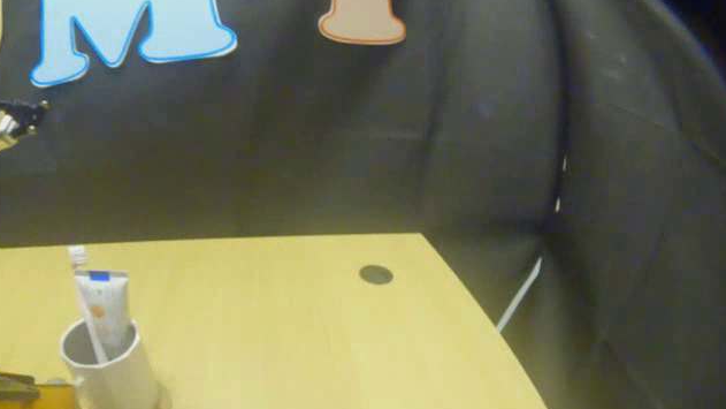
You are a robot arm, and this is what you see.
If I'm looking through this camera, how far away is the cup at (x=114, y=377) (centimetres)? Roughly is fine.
around 22 centimetres
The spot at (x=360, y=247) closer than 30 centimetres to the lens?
no
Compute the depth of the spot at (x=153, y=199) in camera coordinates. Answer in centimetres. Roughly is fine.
around 57 centimetres
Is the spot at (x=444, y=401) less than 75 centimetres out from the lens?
yes
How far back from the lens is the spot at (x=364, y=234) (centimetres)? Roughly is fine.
around 71 centimetres
